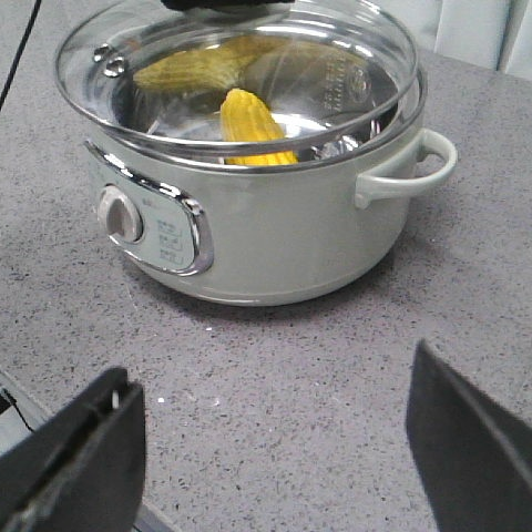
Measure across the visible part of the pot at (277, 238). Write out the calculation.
Actual size ≈ 23.4 cm
Edges: (88, 152), (457, 152)
Size in pixels = 457 − 88 = 369 px
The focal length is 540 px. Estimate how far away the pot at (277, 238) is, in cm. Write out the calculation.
Distance = focal length × actual size ÷ size in pixels = 540 × 23.4 ÷ 369 = 34.2 cm
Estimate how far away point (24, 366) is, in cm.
37.2
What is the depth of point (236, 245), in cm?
33.6
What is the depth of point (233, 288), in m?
0.363
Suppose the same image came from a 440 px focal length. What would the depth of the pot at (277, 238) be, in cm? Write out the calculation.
Distance = focal length × actual size ÷ size in pixels = 440 × 23.4 ÷ 369 = 27.9 cm
